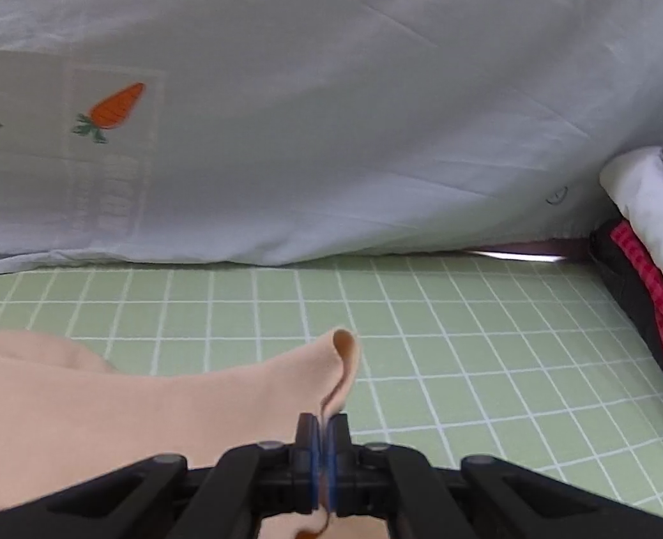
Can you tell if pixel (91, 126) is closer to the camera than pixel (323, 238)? yes
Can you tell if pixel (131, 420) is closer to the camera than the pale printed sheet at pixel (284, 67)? yes
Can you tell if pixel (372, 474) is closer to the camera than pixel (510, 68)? yes
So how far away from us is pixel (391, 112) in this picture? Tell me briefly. Estimated at 37.7 cm.
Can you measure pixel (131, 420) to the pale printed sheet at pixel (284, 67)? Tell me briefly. The distance is about 27.2 cm.
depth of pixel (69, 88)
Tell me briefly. Around 31.9 cm.
